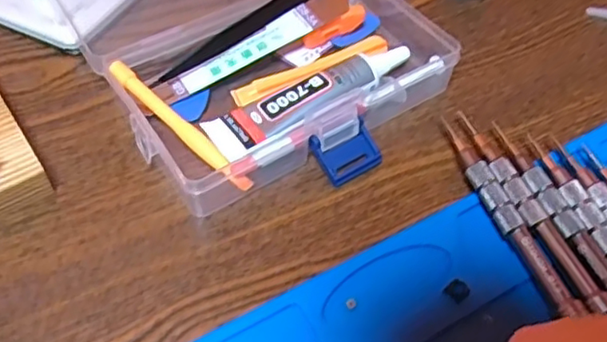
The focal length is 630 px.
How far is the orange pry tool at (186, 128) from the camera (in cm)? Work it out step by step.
Edges: (112, 63), (249, 189)
Actual size across the view ~ 8.1 cm
Size in the image = sqrt((249 - 112)**2 + (189 - 63)**2) = 186 px
Distance from the camera = focal length * actual size / size in the image = 630 * 8.1 / 186 = 27.4 cm
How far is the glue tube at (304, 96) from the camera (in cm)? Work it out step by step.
Edges: (212, 142), (409, 57)
Actual size across the view ~ 9.8 cm
Size in the image = sqrt((409 - 212)**2 + (142 - 57)**2) = 215 px
Distance from the camera = focal length * actual size / size in the image = 630 * 9.8 / 215 = 28.7 cm
